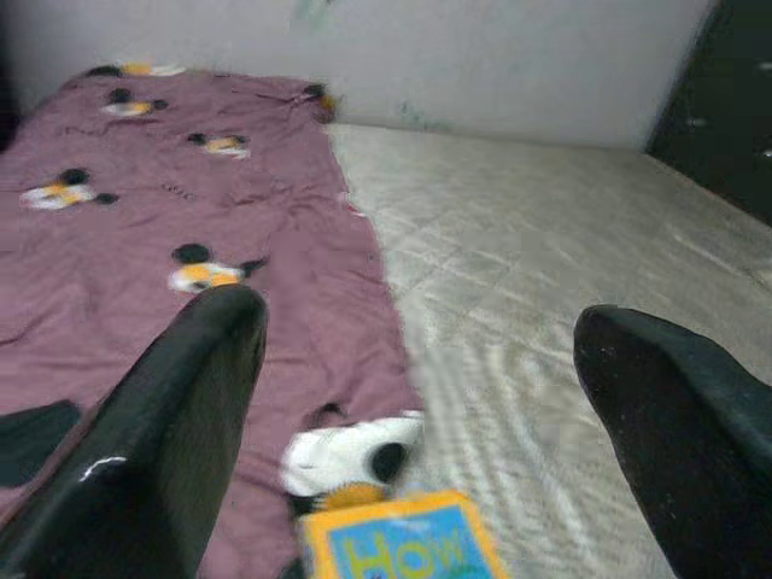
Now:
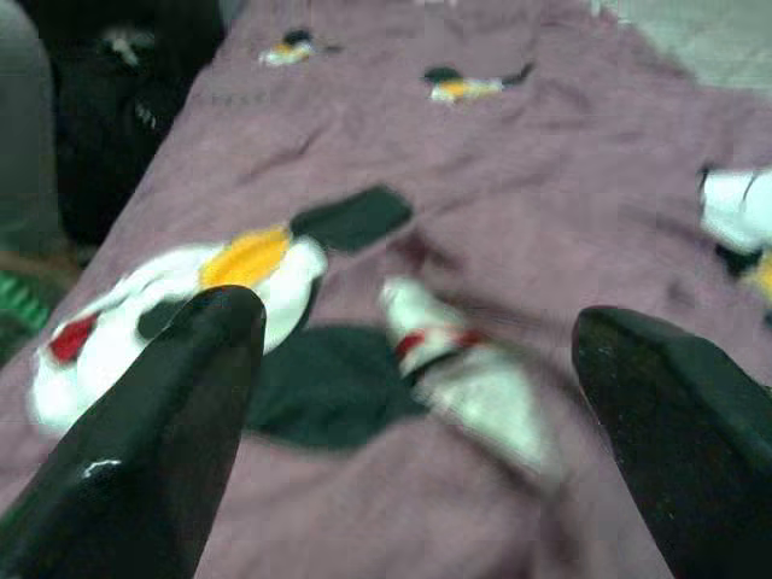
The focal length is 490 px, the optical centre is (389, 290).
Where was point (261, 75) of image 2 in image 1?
[22, 219]
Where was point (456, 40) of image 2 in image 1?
[228, 204]
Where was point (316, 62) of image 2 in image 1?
[84, 211]
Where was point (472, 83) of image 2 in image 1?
[216, 265]
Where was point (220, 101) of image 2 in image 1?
out of view
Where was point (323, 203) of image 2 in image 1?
[4, 418]
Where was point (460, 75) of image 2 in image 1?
[210, 252]
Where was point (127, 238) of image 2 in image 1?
out of view
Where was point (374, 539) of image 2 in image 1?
out of view
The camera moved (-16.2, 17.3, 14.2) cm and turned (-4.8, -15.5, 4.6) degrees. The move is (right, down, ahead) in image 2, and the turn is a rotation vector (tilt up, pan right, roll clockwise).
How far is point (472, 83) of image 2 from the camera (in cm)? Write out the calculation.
Same point in image 1: (216, 265)
Lens distortion: small
With the camera's turn undone = (216, 265) rotated by (4.8, 15.5, -4.6) degrees = (352, 234)
Parallax in y = 234 − 83 = 151 px
Pixels from centre = 234 − 290 = -56 px
Depth = (focal length × move down − pixels from centre × move ahead) / parallax = (490 × 17.3 − (-56) × 14.2) / 151 = (8477 − (-795.2)) / 151 = 9272.2 / 151 = 61.4 cm
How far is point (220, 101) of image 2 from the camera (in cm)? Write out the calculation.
Same point in image 1: out of view, so can't triangulate
Depth ≈ 62.7 cm
